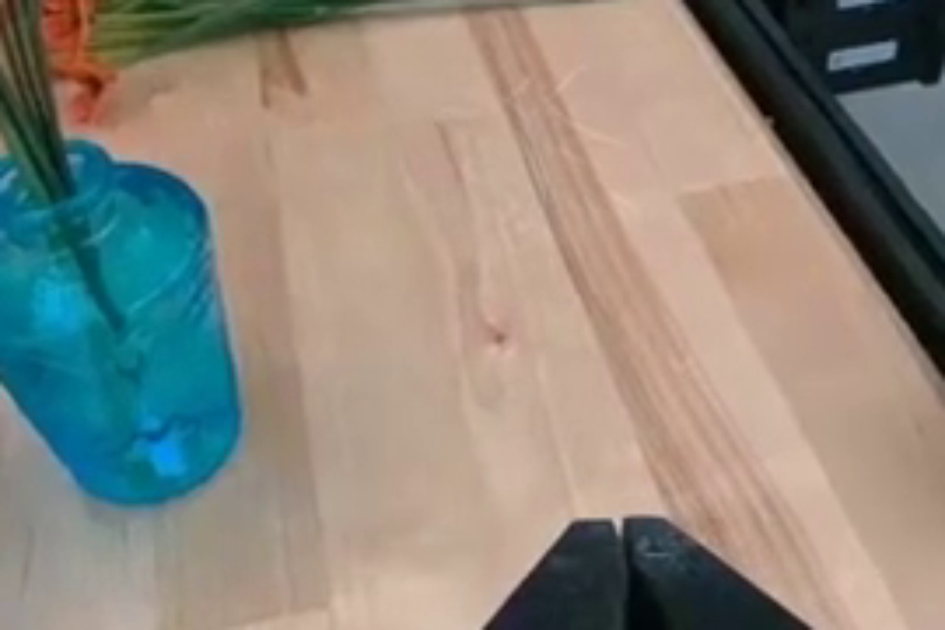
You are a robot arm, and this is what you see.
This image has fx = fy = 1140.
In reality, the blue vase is 2.7 in wide.
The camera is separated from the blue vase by 11.1 in.
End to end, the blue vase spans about 4.1 in.
